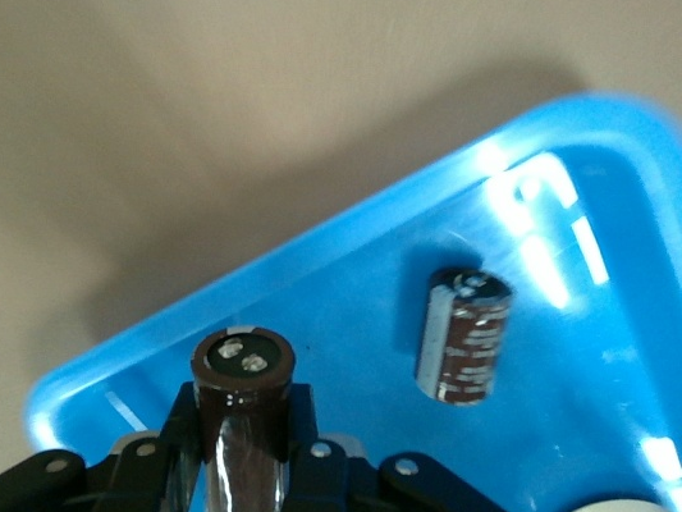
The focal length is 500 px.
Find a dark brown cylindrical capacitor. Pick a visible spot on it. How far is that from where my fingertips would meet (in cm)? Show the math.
Where the fingertips would meet: at (245, 429), depth: about 16.4 cm
Dark brown cylindrical capacitor: at (242, 364), depth: about 13.6 cm
Ahead = object depth - fingertip depth = 13.6 - 16.4 = -2.8 cm
Right of the fingertips: about 0.1 cm
Down from the fingertips: about -2.9 cm
Straight-line distance = sqrt(ahead^2 + right^2 + down^2) = sqrt((-2.8)^2 + 0.1^2 + (-2.9)^2) = 4.0 cm
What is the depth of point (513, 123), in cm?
14.4
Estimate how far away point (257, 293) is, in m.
0.171
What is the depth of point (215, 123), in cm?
18.1
